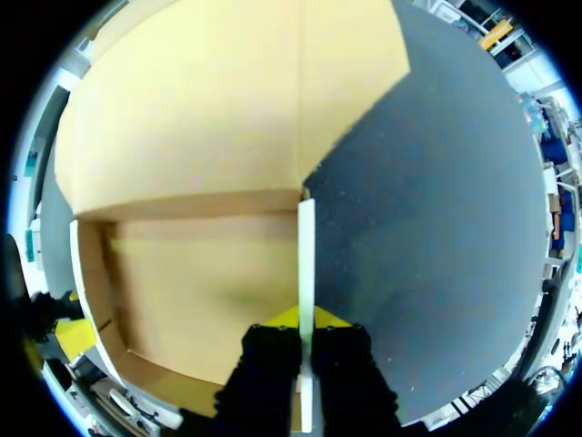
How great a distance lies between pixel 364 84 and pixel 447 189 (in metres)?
0.098

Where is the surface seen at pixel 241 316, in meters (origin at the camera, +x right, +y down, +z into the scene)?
(-0.038, 0.050, 0.104)

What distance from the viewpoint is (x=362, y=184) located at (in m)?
0.106

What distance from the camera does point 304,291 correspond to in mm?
74

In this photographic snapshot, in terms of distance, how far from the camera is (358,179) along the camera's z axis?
0.105m

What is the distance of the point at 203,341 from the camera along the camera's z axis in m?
0.104

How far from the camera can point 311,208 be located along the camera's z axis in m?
0.073

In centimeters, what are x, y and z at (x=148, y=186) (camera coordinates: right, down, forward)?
(-11.3, -3.5, 10.2)

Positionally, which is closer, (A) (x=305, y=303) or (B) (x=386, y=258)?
(A) (x=305, y=303)

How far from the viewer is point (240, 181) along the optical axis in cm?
9.9

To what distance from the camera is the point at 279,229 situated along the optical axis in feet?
0.345

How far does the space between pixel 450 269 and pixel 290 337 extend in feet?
0.400

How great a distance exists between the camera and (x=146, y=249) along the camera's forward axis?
0.327ft

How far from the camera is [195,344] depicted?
10.4cm

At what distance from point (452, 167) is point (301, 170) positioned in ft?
0.380

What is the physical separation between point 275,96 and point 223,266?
0.112m

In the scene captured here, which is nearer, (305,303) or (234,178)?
(305,303)

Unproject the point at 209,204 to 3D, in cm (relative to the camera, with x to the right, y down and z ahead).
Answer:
(-5.2, -1.6, 9.5)

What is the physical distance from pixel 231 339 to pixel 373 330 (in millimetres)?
93

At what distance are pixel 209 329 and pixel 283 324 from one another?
0.062 m
